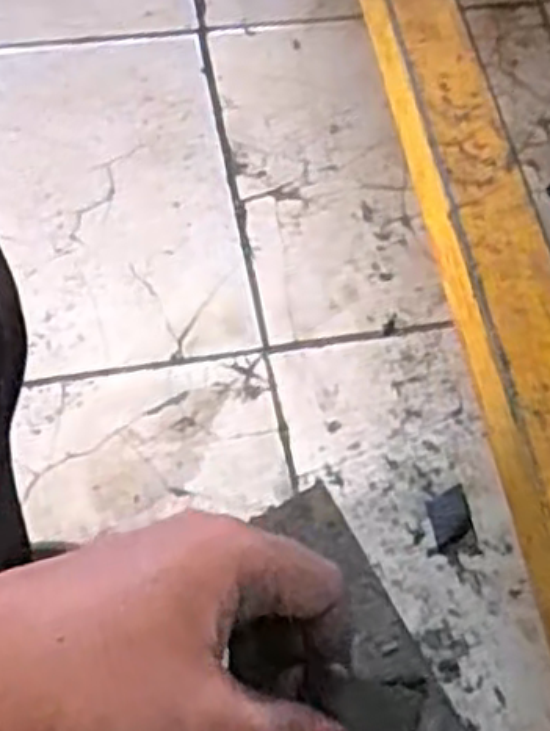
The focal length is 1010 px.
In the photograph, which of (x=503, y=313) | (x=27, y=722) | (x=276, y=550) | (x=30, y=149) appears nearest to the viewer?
(x=27, y=722)

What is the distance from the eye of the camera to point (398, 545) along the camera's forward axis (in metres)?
0.827

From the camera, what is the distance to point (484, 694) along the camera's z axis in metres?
0.785

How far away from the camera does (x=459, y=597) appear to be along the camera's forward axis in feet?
2.663

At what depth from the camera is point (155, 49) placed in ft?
3.347

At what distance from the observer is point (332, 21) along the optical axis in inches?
40.87

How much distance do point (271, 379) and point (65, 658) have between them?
0.567 m

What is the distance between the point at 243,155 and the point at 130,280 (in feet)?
0.562

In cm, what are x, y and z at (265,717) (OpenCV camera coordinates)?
(-0.3, 10.8, 33.4)

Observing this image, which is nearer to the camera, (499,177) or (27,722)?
(27,722)

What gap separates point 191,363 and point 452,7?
1.251 feet

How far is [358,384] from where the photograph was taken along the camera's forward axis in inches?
34.63

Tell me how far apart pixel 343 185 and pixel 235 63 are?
0.182 metres

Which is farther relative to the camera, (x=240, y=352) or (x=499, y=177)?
(x=240, y=352)

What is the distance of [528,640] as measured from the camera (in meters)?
0.799

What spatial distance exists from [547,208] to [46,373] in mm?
490

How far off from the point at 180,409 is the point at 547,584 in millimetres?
330

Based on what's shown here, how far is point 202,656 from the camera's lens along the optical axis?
0.328 metres

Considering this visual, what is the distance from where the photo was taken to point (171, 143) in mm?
969

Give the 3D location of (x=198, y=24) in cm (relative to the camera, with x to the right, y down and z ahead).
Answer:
(-8.2, -36.1, 103.6)

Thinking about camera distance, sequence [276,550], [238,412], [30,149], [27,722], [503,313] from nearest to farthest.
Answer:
[27,722], [276,550], [503,313], [238,412], [30,149]

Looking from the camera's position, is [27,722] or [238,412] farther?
[238,412]

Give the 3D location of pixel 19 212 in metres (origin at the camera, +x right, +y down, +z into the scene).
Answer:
(-0.235, -0.142, 0.928)
